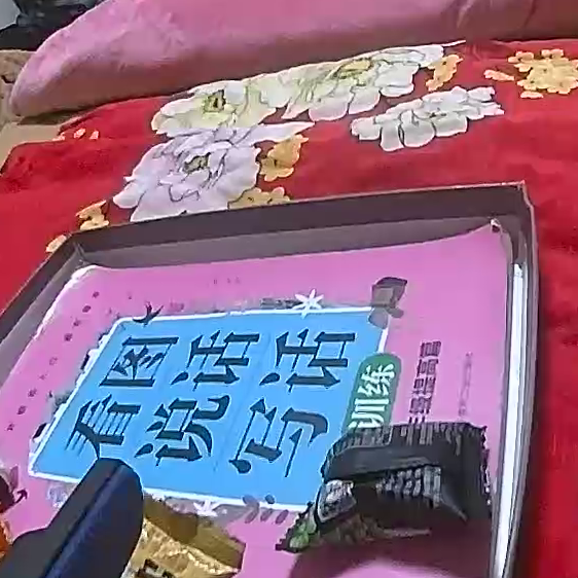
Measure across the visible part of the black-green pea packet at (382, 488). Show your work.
True size ≈ 3.8 cm
Edge pixels: (374, 428), (390, 537)
Apparent size = √((390 − 374)² + (537 − 428)²) = 110 px
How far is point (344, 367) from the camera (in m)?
0.282
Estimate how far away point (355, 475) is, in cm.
19.9
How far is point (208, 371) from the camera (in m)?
0.300
